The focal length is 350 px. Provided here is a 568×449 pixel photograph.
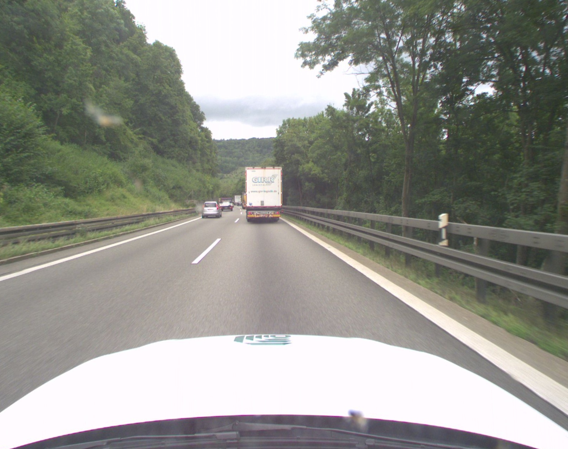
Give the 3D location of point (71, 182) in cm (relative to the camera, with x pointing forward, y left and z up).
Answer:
(1885, 1211, 232)

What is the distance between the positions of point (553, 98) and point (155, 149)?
5056 cm

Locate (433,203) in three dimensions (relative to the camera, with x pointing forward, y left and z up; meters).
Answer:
(16.39, -6.69, 0.99)

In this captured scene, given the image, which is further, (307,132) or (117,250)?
(307,132)

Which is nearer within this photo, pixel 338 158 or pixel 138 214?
pixel 138 214

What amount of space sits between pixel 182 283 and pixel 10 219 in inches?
464

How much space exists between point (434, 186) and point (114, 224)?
55.6 ft

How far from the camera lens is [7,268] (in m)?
7.75

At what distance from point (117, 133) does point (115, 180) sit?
15539 millimetres

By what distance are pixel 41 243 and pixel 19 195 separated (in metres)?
6.00

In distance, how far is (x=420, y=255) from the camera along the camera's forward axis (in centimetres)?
705

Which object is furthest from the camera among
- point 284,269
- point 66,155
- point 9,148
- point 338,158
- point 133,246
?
point 338,158

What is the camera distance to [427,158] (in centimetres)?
1756

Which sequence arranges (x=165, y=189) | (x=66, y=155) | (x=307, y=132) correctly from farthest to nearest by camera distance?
1. (x=307, y=132)
2. (x=165, y=189)
3. (x=66, y=155)

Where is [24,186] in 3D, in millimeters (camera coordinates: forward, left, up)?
(15397, 12200, 1749)

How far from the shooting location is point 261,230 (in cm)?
1812

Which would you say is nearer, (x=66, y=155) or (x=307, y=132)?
(x=66, y=155)

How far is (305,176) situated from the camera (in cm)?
4624

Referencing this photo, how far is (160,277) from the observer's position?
6.96 m

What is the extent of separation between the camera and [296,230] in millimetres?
18327

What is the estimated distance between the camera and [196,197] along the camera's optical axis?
4287 cm

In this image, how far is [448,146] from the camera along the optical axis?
726 inches

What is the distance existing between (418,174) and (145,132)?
143 feet
